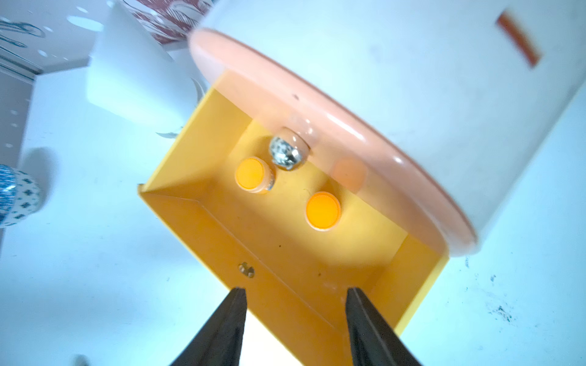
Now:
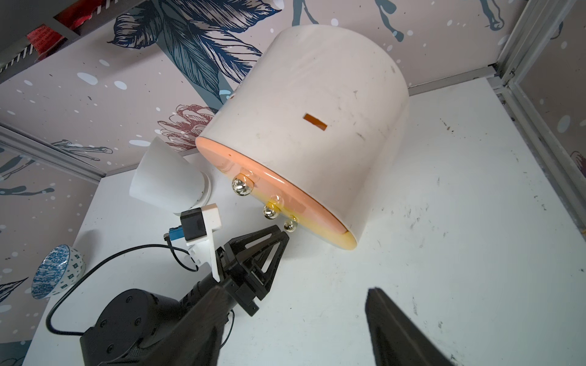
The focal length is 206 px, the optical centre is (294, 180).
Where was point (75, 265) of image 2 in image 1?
[28, 192]
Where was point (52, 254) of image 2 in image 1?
out of view
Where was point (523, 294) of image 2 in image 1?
out of view
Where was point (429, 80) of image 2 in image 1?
out of view
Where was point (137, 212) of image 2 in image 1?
[102, 128]
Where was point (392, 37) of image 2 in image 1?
out of view
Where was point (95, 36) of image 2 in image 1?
out of view
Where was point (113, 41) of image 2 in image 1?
out of view
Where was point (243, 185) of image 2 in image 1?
moved
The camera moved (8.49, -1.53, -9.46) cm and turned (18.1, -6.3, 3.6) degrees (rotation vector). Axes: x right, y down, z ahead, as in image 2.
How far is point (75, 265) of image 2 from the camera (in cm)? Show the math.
Same point in image 1: (28, 192)
Lens distortion: small
Without the rotation = (28, 192) rotated by (-18.1, 6.3, -3.6) degrees = (67, 271)
Shift in x = 67 - 75 = -8 px, too small to triangulate
Estimated depth ≈ 51.6 cm
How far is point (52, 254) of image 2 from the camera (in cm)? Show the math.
Same point in image 1: out of view, so can't triangulate
Estimated depth ≈ 54.2 cm
